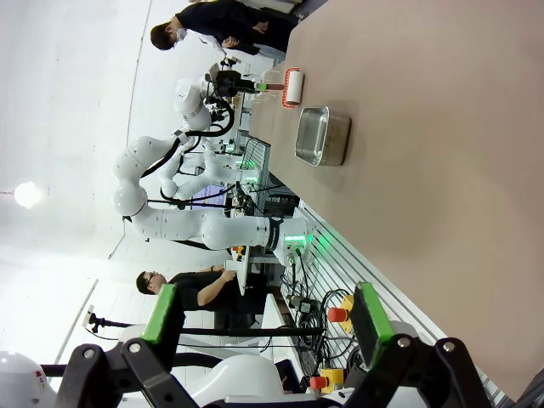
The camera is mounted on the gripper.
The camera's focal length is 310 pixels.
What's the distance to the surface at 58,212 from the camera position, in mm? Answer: I'd estimate 3972mm.
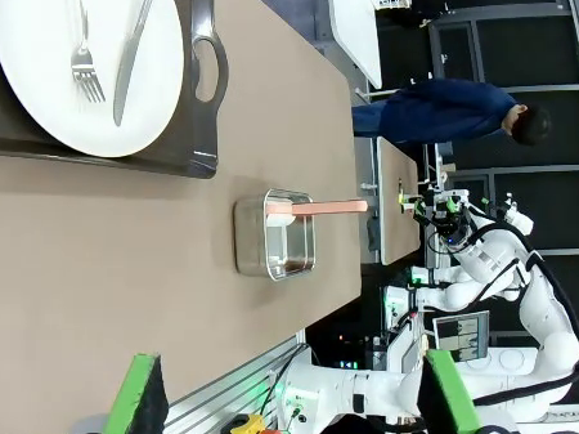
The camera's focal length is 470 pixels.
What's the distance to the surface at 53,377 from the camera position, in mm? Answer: I'd estimate 349mm.
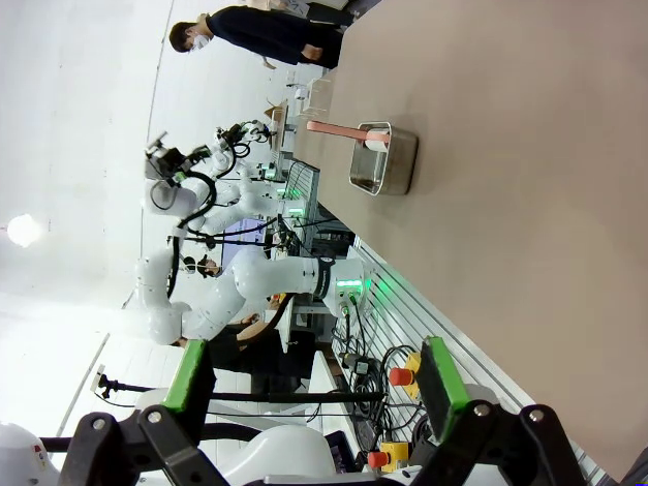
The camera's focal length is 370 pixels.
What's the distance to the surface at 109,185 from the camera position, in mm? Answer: I'd estimate 3919mm.
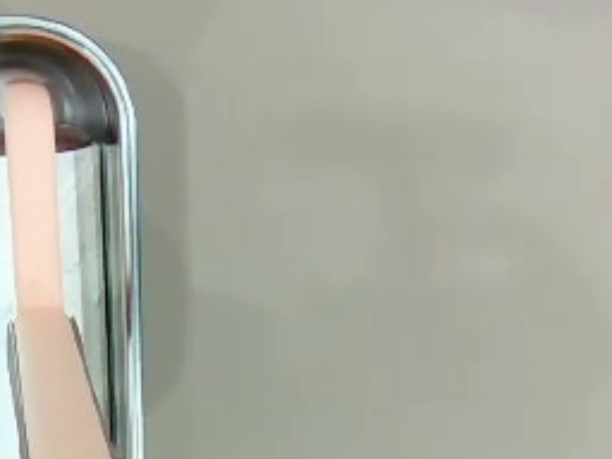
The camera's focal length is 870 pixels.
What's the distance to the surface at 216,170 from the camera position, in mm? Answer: I'd estimate 291mm.
